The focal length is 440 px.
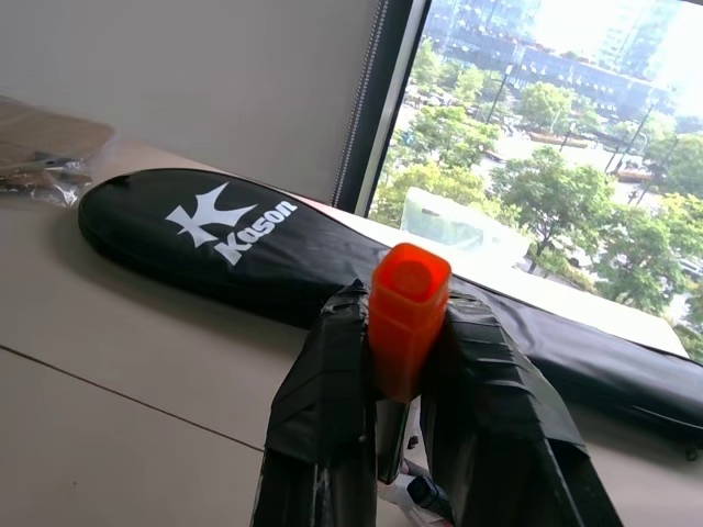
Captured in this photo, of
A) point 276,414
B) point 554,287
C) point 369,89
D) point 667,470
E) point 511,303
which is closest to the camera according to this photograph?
point 276,414

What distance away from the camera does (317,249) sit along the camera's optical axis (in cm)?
41.6

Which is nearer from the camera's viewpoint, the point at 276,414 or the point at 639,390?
the point at 276,414

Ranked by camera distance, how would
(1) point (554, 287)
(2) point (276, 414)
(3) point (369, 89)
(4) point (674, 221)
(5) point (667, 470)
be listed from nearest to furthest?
(2) point (276, 414), (5) point (667, 470), (1) point (554, 287), (3) point (369, 89), (4) point (674, 221)

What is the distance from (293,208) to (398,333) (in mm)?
412

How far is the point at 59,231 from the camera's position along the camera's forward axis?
421 millimetres

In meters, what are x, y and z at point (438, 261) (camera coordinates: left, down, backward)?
(-0.015, 0.000, -0.071)

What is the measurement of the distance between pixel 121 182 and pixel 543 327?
439 millimetres

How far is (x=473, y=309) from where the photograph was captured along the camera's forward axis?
77 mm

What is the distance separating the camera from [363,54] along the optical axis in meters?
0.713

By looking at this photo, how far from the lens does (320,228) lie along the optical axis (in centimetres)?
45.1

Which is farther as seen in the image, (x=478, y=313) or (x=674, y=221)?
(x=674, y=221)

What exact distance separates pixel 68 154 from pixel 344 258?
343mm

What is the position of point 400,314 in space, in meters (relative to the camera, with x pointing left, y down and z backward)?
(-0.009, 0.008, -0.069)

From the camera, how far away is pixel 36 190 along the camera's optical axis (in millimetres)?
431

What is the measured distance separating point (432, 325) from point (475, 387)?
0.013m

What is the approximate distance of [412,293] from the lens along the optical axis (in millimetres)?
68

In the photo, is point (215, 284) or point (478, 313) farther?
point (215, 284)

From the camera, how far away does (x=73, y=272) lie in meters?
0.374

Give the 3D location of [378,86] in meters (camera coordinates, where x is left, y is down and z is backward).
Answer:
(-0.057, -0.315, -0.765)

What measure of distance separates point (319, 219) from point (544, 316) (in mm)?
248

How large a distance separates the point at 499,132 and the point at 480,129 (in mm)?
52

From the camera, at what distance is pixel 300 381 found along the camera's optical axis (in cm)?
6.5
